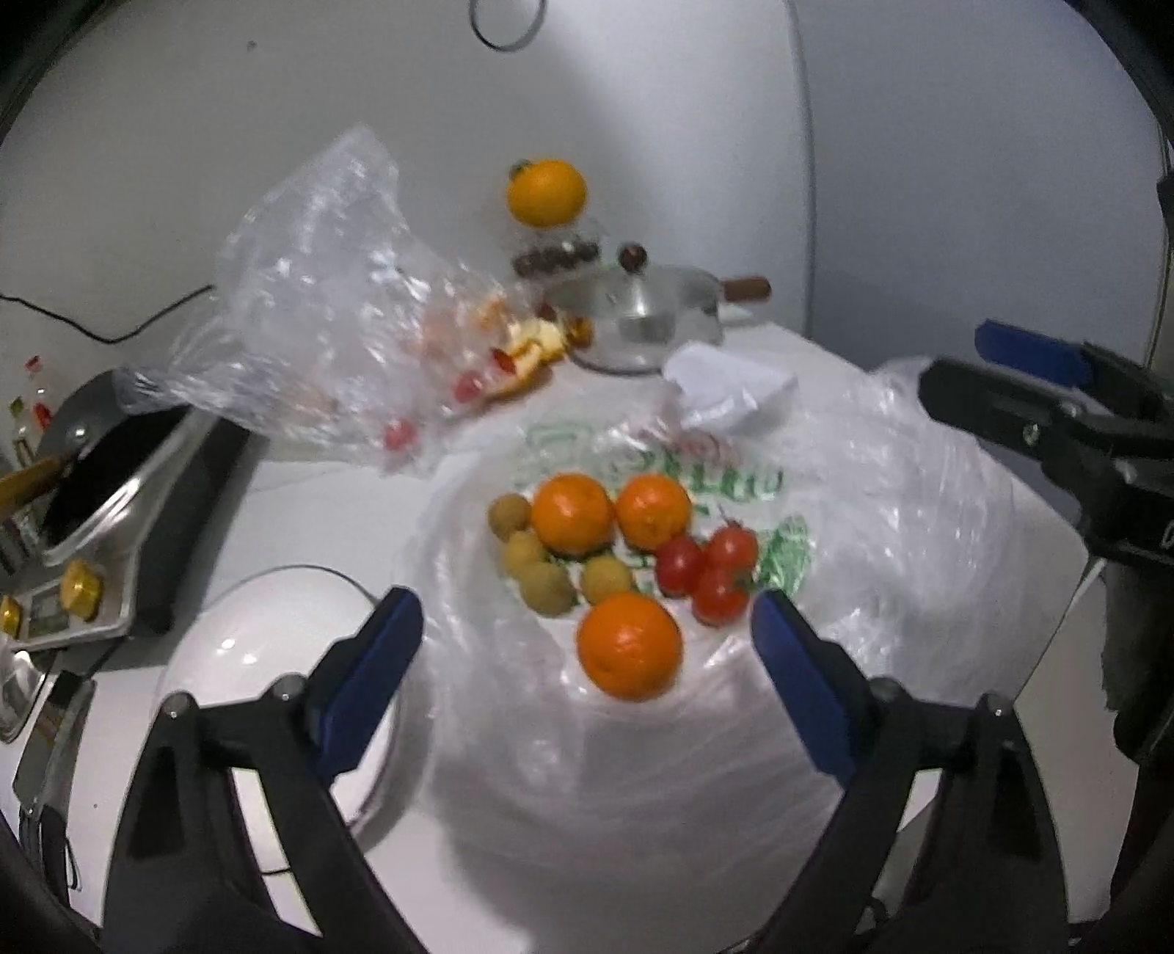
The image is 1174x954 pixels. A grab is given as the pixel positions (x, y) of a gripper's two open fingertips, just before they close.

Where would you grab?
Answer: [[555, 668], [706, 651]]

